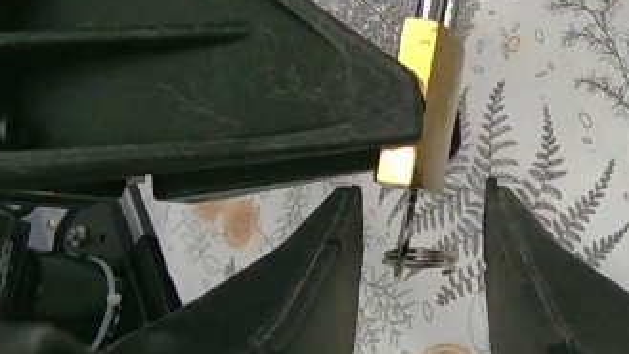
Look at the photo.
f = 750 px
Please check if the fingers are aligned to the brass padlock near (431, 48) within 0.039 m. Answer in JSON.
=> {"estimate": true}
